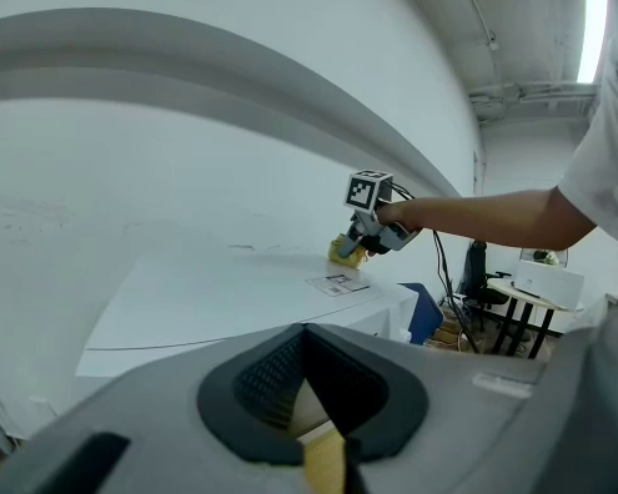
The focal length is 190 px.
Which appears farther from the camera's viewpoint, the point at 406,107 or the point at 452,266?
the point at 452,266

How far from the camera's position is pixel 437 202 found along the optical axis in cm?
28.1

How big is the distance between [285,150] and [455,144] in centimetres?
153.4

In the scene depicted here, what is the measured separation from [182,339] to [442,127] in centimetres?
160.2

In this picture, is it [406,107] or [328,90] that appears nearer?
[328,90]

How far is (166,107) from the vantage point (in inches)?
13.27

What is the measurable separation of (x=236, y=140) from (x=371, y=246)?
464 millimetres

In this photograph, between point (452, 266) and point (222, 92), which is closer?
point (222, 92)

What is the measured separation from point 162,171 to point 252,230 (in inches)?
11.68

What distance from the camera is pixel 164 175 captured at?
37.8 centimetres

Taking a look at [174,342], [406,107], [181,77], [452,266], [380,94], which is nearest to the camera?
[174,342]

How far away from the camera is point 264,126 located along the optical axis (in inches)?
20.05

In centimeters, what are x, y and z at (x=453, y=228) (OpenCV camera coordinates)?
(23.9, -2.7, 27.0)

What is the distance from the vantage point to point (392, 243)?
1.125ft

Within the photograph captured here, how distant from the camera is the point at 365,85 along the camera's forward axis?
20.13 inches

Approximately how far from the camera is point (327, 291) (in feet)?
0.920

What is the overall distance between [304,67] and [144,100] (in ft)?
1.414

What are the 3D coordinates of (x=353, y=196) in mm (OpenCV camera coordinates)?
(86, -96, 347)

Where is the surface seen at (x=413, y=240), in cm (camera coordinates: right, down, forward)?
(73.4, -4.2, 123.5)

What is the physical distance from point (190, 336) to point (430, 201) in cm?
37.9

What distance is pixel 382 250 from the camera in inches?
15.67

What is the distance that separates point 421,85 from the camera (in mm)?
763

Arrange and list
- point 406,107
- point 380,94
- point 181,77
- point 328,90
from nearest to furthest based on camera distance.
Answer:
point 181,77, point 328,90, point 380,94, point 406,107
